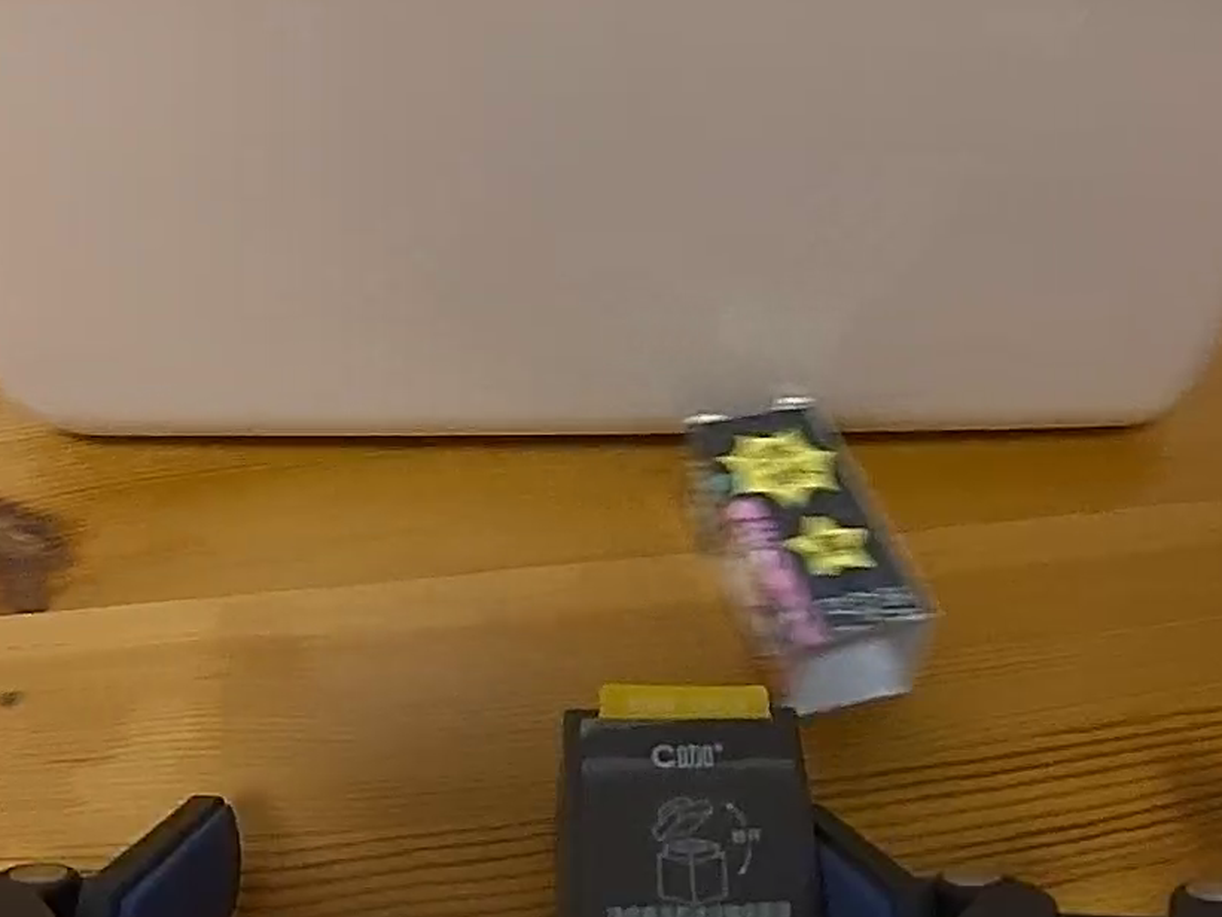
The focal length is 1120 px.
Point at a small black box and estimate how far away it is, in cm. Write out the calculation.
Location: (685, 820)
Opposite edges: (558, 872), (814, 863)
Size in the image = √((814 - 558)² + (872 - 863)²) = 256 px
True size ≈ 3.1 cm
Depth = focal length · true size / size in the image = 1120 · 3.1 / 256 = 13.6 cm
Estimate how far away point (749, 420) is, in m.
0.199
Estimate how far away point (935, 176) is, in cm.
16.2
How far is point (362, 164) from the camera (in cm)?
16.0
